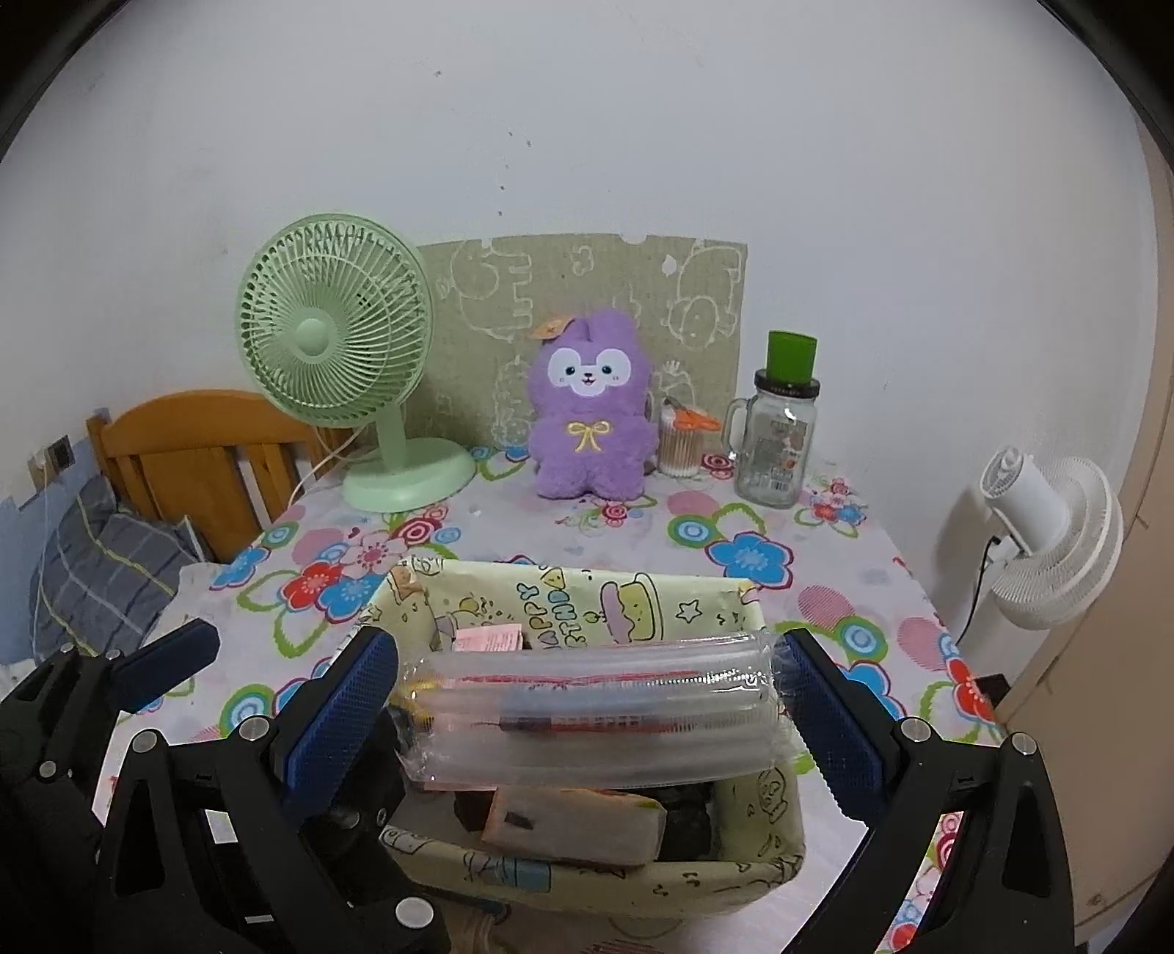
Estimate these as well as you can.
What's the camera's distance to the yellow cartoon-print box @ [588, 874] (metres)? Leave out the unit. 0.102
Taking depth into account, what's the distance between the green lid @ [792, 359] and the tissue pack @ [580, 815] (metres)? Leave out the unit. 0.426
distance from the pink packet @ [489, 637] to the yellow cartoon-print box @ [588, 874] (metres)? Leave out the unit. 0.140
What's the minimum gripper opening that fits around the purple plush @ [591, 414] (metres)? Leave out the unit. 0.124
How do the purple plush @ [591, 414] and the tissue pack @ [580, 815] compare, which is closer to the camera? tissue pack
